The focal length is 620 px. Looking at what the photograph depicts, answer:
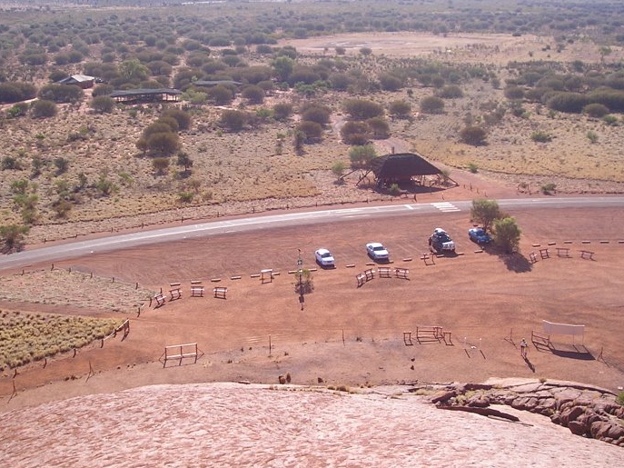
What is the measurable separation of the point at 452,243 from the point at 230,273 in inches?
670

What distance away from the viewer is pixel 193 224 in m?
52.6

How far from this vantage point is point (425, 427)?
77.0 ft

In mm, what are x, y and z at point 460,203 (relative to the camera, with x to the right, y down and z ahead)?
(13860, -2866, 57977)

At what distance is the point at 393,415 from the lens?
81.7 ft

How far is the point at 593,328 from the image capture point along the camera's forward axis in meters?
35.9

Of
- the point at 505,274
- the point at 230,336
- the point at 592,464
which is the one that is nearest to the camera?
the point at 592,464

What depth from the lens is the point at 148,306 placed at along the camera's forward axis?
38571mm

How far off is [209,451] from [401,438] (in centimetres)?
699

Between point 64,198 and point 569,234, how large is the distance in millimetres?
45137

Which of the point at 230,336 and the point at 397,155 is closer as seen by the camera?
the point at 230,336

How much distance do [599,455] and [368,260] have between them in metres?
26.1

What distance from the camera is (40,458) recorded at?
73.1 ft

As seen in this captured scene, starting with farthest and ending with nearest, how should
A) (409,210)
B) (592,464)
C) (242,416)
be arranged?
(409,210) > (242,416) > (592,464)

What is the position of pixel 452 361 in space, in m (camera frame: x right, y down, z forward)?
(7.33, 6.64, 32.37)

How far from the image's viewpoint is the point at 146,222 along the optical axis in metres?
53.1

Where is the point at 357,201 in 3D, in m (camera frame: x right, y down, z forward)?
(4.30, -3.10, 59.01)

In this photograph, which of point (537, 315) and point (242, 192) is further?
point (242, 192)

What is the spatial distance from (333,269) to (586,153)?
46.0 meters

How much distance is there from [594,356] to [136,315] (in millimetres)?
25927

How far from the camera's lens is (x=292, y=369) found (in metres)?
31.3

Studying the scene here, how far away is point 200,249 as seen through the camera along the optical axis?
154 ft

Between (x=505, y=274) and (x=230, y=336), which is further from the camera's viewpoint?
(x=505, y=274)
